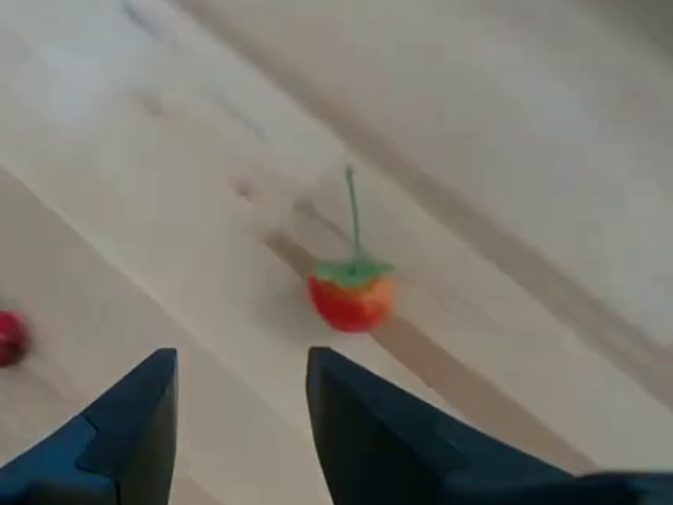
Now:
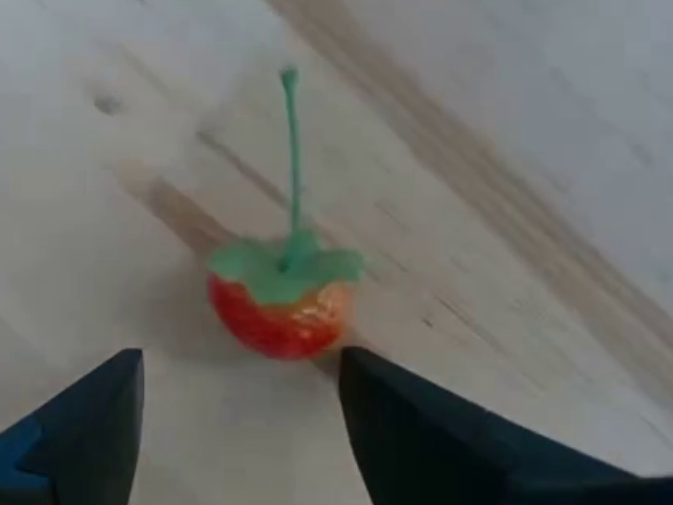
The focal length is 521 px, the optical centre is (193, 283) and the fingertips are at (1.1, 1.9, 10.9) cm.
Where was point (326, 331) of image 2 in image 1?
[378, 310]
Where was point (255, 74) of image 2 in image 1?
[330, 172]
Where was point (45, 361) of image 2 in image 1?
[200, 344]
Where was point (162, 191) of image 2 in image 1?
[280, 240]
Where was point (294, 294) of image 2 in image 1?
[359, 285]
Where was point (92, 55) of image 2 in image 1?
[229, 165]
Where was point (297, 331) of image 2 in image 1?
[361, 311]
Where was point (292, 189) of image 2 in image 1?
[354, 233]
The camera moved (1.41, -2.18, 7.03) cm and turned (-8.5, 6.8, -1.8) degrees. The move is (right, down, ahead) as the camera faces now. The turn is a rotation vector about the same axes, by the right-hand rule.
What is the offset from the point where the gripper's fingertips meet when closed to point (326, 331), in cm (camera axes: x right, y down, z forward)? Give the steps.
In image 1: (378, 310)
Lens distortion: small
With the camera's turn undone = (378, 310) rotated by (8.5, -6.8, 1.8) degrees = (311, 238)
Shift in y = 238 - 331 = -93 px
Pixels from centre = 238 - 283 = -45 px
Depth = (focal length * move down - pixels from centre * move ahead) / shift = (521 * (-2.18) - (-45) * 7.03) / (-93) = (-1135.78 - (-316.35)) / (-93) = -819.43 / (-93) = 8.8 cm
Right of the camera = (x - centre x) * depth / focal length = (326 - 193) * 8.8 / 521 = 2.2 cm
Down from the camera = (y - centre y) * depth / focal length = (331 - 283) * 8.8 / 521 = 0.8 cm
Offset = (right, down, depth) - fingertips = (2.2, 0.8, 8.8) - (1.1, 1.9, 10.9) = (1.1, -1.1, -2.1) cm
Is that point where the fingertips would close? maybe
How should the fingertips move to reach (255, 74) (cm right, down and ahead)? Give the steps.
In image 1: (330, 172)
Lens distortion: small
With the camera's turn undone = (330, 172) rotated by (8.5, -6.8, 1.8) degrees = (275, 95)
Shift in y = 95 - 74 = 21 px
Pixels from centre = 95 - 283 = -188 px
Depth = (focal length * move down - pixels from centre * move ahead) / shift = (521 * (-2.18) - (-188) * 7.03) / 21 = (-1135.78 - (-1321.64)) / 21 = 185.86 / 21 = 8.9 cm
Right of the camera = (x - centre x) * depth / focal length = (255 - 193) * 8.9 / 521 = 1.1 cm
Down from the camera = (y - centre y) * depth / focal length = (74 - 283) * 8.9 / 521 = -3.6 cm
Offset = (right, down, depth) - fingertips = (1.1, -3.6, 8.9) - (1.1, 1.9, 10.9) = (0.0, -5.5, -2.0) cm
Is that point where the fingertips would close? no
